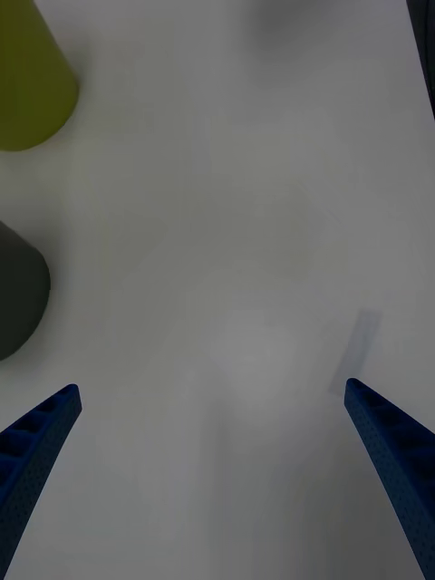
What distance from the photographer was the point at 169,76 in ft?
1.558

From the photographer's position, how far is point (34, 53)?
16.01 inches

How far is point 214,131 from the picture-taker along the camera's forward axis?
0.432 metres

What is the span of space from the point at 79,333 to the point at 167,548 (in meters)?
0.223

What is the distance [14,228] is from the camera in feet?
1.489

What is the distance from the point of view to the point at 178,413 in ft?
1.115

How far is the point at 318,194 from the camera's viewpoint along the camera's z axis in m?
0.380

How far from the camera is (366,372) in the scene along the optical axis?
0.316 metres

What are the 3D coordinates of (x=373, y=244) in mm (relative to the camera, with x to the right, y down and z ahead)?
(156, -47, 351)

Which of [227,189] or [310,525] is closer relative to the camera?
[310,525]

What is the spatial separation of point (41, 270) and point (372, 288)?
353 millimetres

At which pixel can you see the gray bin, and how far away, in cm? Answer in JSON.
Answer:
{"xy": [18, 291], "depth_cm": 35.9}

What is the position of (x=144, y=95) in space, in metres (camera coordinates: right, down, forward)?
(-0.096, -0.263, 0.474)

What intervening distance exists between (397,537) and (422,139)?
0.374 meters

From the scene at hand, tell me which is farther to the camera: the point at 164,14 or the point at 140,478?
the point at 164,14

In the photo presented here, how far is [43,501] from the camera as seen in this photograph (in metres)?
0.339

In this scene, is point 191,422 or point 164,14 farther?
point 164,14

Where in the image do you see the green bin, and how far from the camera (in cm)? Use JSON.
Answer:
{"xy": [33, 78], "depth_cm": 41.9}

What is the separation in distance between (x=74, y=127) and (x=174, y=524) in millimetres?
490
